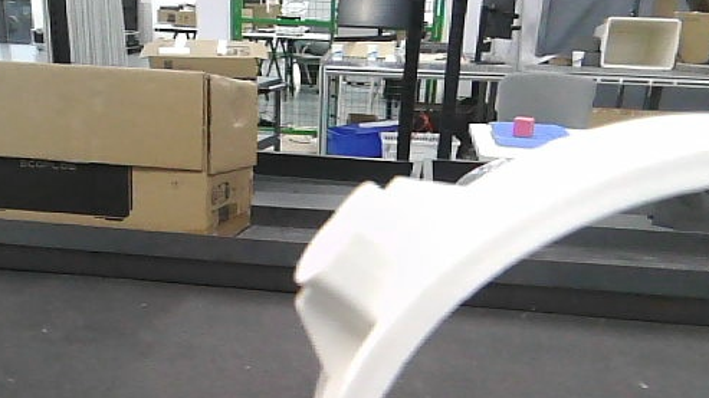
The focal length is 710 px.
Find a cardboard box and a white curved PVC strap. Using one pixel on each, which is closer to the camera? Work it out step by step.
Cardboard box: at (128, 148), depth ≈ 98.0 cm
White curved PVC strap: at (409, 249), depth ≈ 8.7 cm
Compare the depths: 8.7 < 98.0
Closer: white curved PVC strap
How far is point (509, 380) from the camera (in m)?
0.79
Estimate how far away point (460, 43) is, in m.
1.88
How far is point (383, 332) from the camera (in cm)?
8.5
